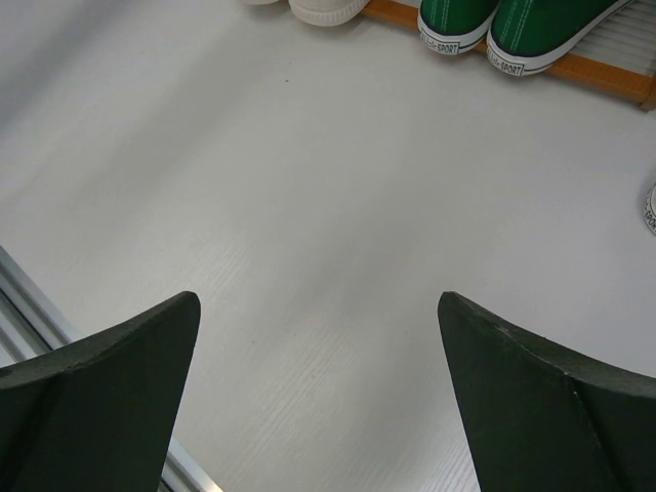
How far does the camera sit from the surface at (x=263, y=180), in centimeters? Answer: 39.8 centimeters
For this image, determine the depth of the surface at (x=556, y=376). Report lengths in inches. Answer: 3.0 inches
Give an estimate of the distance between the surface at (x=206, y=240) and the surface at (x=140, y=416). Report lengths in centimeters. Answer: 29.9 centimeters
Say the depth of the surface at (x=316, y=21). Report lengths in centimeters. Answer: 40.9 centimeters
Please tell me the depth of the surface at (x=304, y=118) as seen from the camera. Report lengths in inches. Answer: 16.3 inches
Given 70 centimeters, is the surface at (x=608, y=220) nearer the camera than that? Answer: Yes
